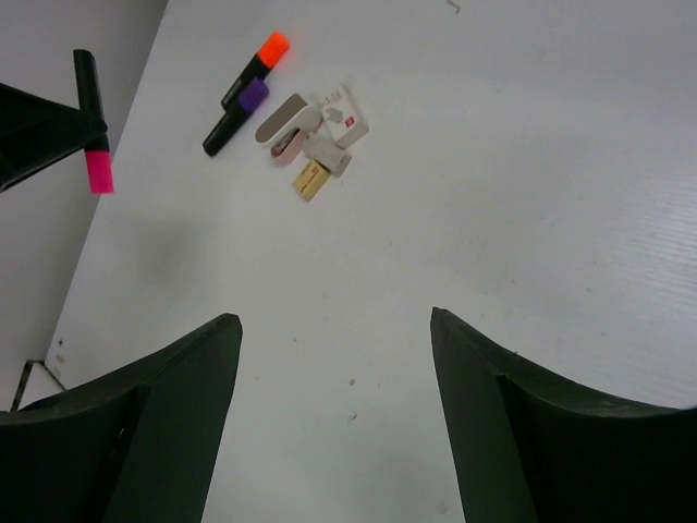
Q: I'm curious how wide the white eraser at (346, 125) is. Use millimeters. Leave out the unit.
A: 31
Q: How far is the white eraser at (346, 125) from where the picture was taken, in millimeters? Leave out the unit.
A: 380
